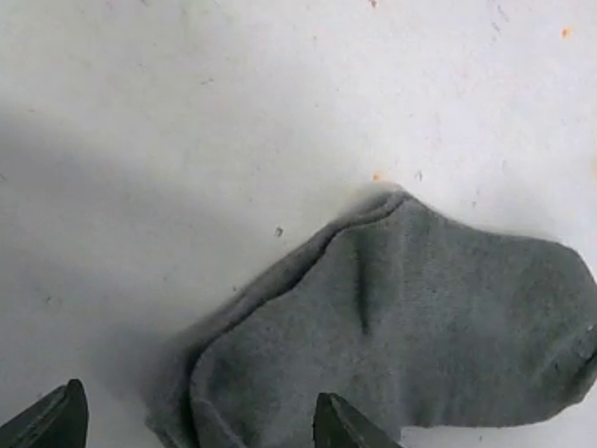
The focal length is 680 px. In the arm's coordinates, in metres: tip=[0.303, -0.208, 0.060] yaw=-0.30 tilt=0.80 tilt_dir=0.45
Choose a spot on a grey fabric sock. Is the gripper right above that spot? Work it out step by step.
Grey fabric sock: pixel (413, 314)
Spot straight below the gripper: (97, 333)
Offset right in the image ~ 0.127 m
Offset up in the image ~ -0.018 m (measured in the arm's xy plane; from this camera angle, the point appears above the landing spot)
Image right, in the arm's axes = (cos(yaw), sin(yaw)) = (cos(-0.30), sin(-0.30)) = (0.955, -0.296)
Image up, in the arm's axes = (-sin(yaw), cos(yaw)) = (0.296, 0.955)
Move = offset right * image right + offset up * image up = 0.127 * (0.955, -0.296) + (-0.018) * (0.296, 0.955) = (0.116, -0.055) m
Target = tip + move = (0.303, -0.208) + (0.116, -0.055) = (0.419, -0.263) m
Distance to move = sqrt(0.116**2 + (-0.055)**2) = 0.128 m
Lined up (within 0.02 m)? 0.128 >= 0.02, so no
